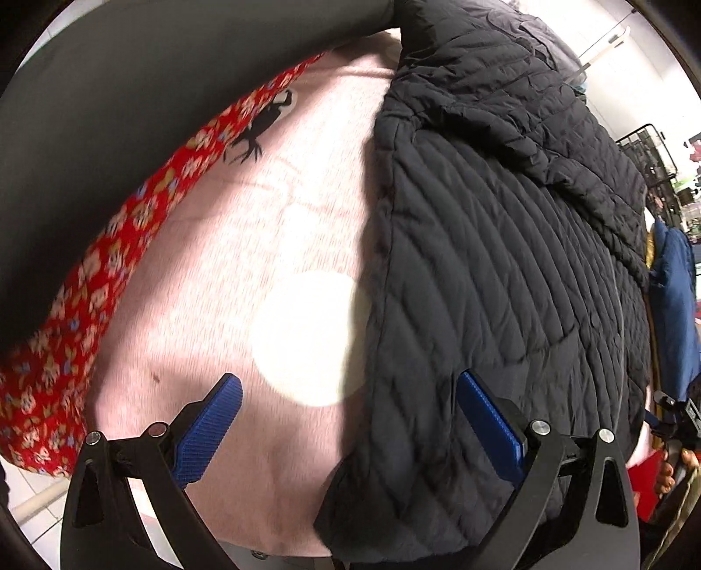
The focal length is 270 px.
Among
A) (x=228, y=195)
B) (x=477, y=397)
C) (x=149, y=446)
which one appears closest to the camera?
(x=149, y=446)

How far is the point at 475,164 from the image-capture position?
8.16 inches

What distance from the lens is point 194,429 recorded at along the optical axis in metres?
0.067

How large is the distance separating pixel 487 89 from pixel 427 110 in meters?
0.095

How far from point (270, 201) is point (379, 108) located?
0.448ft

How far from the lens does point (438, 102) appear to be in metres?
0.193

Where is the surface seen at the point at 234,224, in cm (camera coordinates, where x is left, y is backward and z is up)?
(7.7, -16.2, 4.5)

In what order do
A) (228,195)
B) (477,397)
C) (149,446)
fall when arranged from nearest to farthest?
(149,446)
(477,397)
(228,195)

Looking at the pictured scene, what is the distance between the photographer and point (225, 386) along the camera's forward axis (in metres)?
0.096

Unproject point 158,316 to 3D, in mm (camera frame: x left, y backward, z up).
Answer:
(127, -143, -16)

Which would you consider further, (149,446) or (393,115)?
(393,115)

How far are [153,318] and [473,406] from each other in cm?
18.9

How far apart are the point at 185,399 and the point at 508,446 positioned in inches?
6.57

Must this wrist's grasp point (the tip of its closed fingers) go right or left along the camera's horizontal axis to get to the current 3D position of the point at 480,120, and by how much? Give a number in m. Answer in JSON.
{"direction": "right", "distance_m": 0.121}

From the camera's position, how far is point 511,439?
0.062 meters

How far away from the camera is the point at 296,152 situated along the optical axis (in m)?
0.178

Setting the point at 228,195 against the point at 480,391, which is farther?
the point at 228,195

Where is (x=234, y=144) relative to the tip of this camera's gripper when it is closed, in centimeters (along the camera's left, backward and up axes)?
(9.3, -4.4, 15.1)

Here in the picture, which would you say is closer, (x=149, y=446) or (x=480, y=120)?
(x=149, y=446)

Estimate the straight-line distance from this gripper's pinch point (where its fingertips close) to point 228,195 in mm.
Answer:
139

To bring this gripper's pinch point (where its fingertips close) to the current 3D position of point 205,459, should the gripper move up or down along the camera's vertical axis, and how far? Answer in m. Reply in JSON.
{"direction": "down", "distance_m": 0.022}

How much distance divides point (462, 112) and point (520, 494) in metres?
0.270

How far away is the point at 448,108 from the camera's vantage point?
0.193 meters

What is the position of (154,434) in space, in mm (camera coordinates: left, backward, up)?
(62, -58, -44)

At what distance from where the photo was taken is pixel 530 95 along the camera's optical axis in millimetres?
193

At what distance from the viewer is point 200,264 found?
15.4cm

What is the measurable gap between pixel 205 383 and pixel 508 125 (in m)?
0.332
